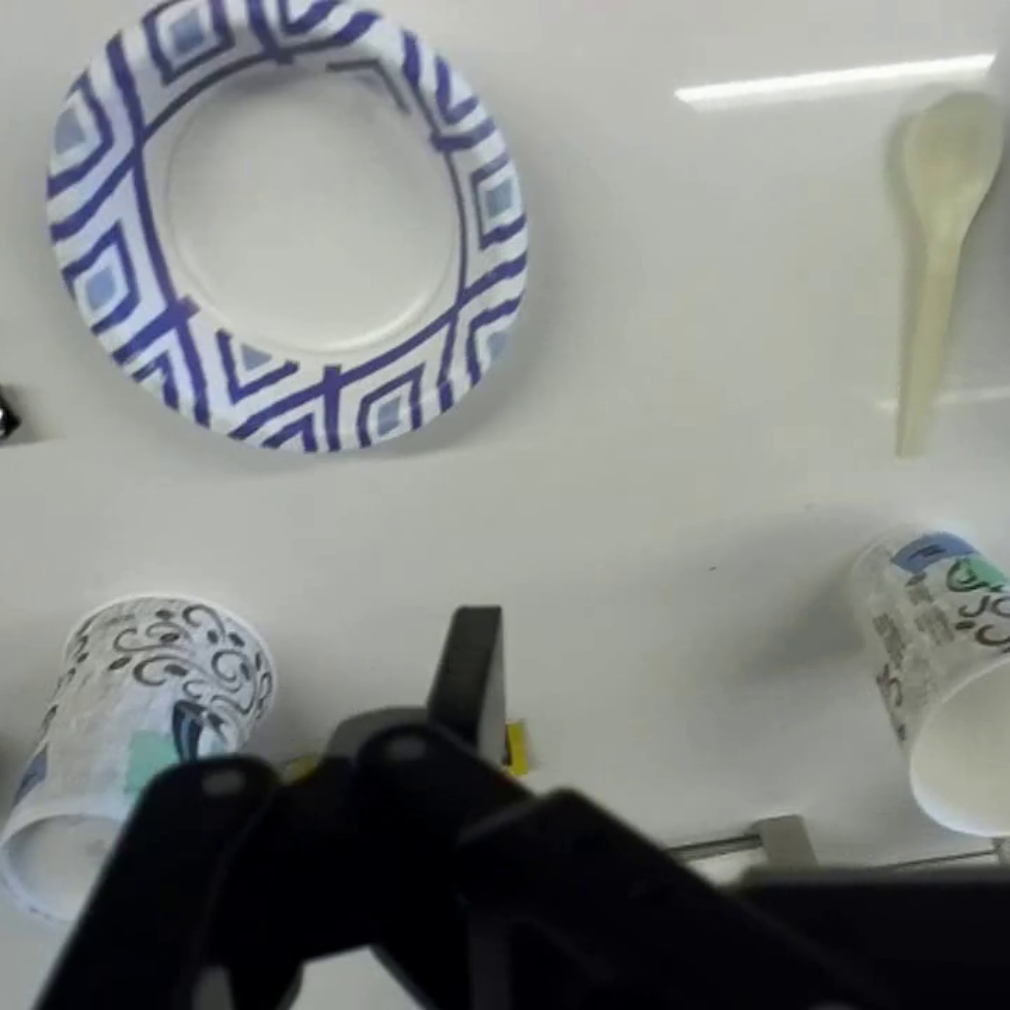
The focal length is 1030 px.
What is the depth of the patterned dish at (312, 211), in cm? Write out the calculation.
Actual size ~ 14.9 cm
Opposite edges: (49, 226), (525, 226)
Size in the image = 525 - 49 = 476 px
Distance = focal length * actual size / size in the image = 1030 * 14.9 / 476 = 32.2 cm
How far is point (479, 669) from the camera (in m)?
0.14
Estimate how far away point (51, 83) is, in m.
0.34
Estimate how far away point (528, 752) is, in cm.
49.5
